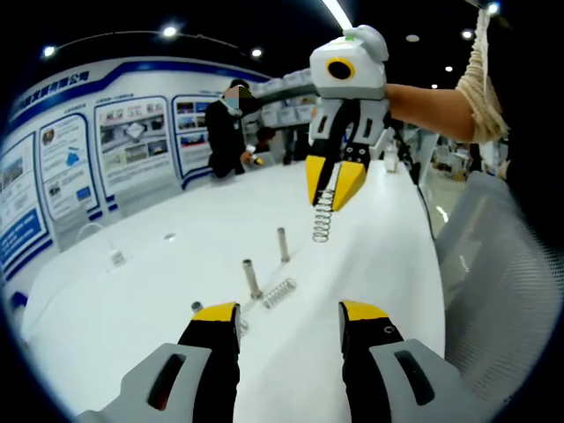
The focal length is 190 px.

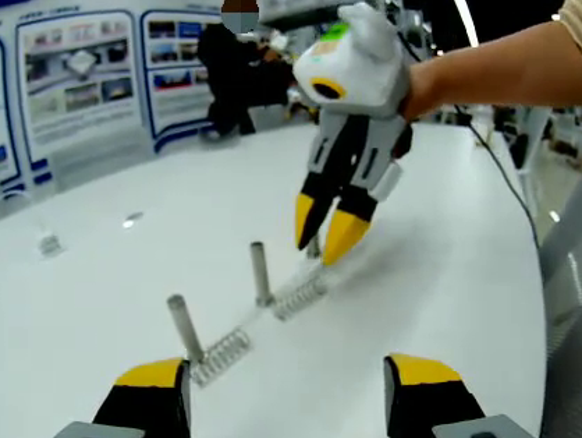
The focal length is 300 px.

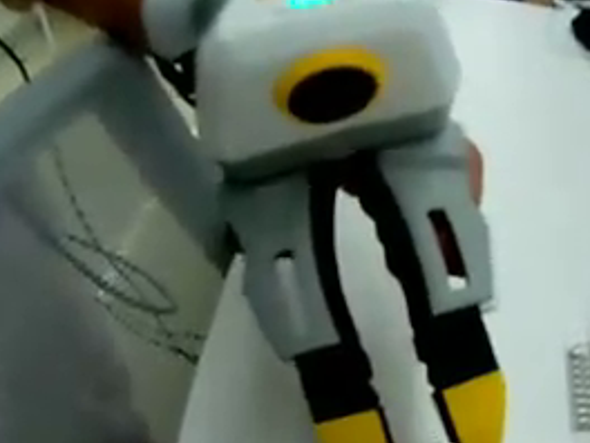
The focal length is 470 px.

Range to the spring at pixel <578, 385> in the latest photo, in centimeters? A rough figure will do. 22 cm
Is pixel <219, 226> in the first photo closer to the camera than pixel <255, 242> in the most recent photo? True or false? false
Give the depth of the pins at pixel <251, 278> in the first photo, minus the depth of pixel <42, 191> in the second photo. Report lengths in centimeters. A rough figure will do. -127 cm
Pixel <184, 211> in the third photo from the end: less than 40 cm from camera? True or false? false
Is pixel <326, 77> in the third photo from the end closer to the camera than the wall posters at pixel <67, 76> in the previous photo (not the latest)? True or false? true
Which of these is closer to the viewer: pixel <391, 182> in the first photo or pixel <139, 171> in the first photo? pixel <391, 182> in the first photo
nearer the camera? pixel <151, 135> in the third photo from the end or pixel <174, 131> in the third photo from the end pixel <151, 135> in the third photo from the end
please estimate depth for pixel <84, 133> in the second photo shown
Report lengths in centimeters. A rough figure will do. 166 cm
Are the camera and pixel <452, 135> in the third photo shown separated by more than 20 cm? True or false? false
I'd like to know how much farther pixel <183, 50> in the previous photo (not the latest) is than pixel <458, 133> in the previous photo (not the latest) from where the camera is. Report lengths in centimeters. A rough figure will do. 94 cm
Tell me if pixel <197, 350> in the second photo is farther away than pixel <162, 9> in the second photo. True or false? false
